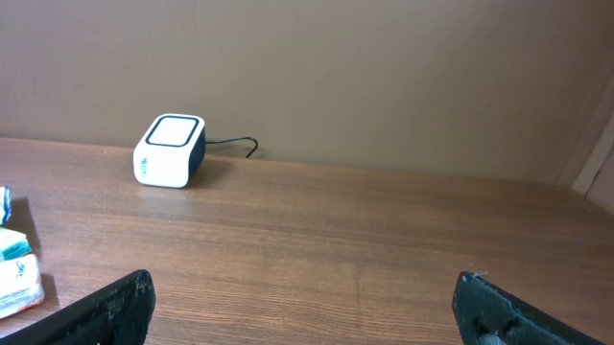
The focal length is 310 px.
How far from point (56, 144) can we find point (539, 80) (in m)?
0.943

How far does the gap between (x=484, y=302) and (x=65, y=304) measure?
1.172ft

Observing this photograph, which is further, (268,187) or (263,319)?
(268,187)

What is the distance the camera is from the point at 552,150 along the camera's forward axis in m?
0.624

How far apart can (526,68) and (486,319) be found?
64.3cm

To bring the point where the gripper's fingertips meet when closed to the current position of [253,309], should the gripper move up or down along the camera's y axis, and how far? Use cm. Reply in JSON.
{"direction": "down", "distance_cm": 10.1}

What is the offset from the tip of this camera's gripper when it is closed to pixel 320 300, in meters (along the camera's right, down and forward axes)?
(0.018, 0.099, 0.228)

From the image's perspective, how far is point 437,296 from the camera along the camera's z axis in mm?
341

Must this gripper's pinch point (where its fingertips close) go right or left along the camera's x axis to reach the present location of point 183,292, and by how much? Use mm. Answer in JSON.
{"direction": "left", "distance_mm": 123}

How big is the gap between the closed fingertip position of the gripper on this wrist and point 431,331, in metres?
0.269

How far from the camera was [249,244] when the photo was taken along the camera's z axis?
392mm

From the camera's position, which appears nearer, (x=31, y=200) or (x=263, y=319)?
(x=263, y=319)

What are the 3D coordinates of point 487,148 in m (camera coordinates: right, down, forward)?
(0.372, -0.047, 0.627)

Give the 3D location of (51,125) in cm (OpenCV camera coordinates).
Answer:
(-52.2, -9.6, 63.6)

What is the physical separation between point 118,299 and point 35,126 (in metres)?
0.769

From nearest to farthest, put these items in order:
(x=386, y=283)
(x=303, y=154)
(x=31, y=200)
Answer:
(x=386, y=283) < (x=31, y=200) < (x=303, y=154)

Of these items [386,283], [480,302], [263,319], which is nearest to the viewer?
[480,302]

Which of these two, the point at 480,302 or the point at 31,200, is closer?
the point at 480,302

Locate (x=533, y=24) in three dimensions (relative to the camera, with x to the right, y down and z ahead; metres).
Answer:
(0.397, -0.254, 0.532)

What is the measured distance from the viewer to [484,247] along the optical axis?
429mm

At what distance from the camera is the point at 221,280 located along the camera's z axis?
335mm

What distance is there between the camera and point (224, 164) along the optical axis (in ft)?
1.977

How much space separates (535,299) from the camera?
350mm

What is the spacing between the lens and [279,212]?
18.40 inches

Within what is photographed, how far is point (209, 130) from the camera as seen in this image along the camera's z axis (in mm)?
632

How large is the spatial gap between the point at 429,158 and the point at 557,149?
0.840 feet

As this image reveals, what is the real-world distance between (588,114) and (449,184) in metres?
0.295
